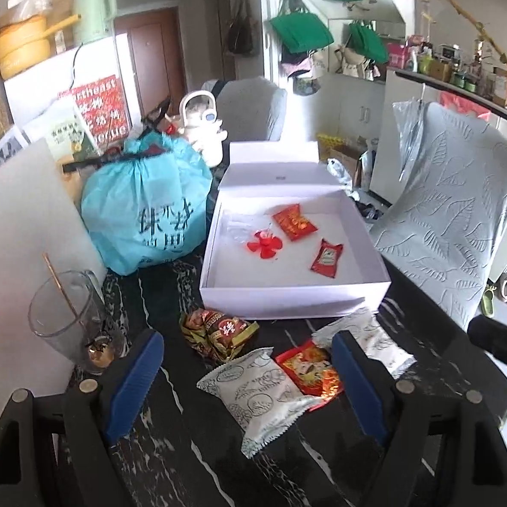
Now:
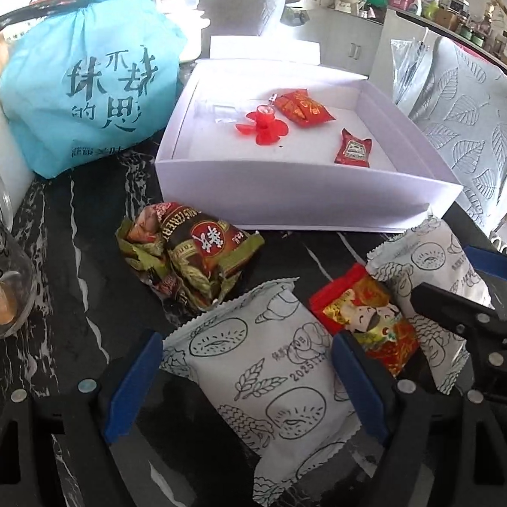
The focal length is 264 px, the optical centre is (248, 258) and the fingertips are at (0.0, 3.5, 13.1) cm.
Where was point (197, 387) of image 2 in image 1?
[219, 399]
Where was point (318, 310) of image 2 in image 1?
[280, 363]
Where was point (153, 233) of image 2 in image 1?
[200, 325]
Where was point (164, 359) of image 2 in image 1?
[205, 384]
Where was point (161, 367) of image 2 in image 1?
[202, 387]
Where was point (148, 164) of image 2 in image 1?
[191, 272]
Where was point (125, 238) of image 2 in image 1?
[184, 326]
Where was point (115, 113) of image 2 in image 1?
[169, 243]
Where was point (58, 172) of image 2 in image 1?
[129, 273]
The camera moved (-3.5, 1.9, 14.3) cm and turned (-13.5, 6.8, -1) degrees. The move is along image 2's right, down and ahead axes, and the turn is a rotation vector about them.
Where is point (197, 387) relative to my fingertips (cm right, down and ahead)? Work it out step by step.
Same point in image 1: (219, 399)
Lens distortion: too large to triangulate
Estimated depth ≈ 12.9 cm
Right of the camera ≈ -2.7 cm
Down from the camera ≈ 7.0 cm
Offset = (right, down, depth) - fingertips = (-2.7, 7.0, 12.9) - (0.0, 3.5, 13.1) = (-2.7, 3.5, -0.2) cm
Between the fingers? no
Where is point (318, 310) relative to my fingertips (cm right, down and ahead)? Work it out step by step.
Same point in image 1: (280, 363)
Lens distortion: small
Without the rotation = (280, 363) rotated by (13.5, -6.8, 1) degrees = (246, 296)
Shift in x = 246 - 318 = -72 px
Pixels from centre = 246 - 248 = -2 px
Depth = (focal length × move right - pixels from centre × move ahead) / shift = (264 × (-3.5) - (-2) × 14.3) / (-72) = (-924 - (-28.6)) / (-72) = -895.4 / (-72) = 12.4 cm
Right of the camera ≈ 3.4 cm
Down from the camera ≈ 2.6 cm
Offset = (right, down, depth) - fingertips = (3.4, 2.6, 12.4) - (0.0, 3.5, 13.1) = (3.4, -0.9, -0.7) cm
Between the fingers? maybe
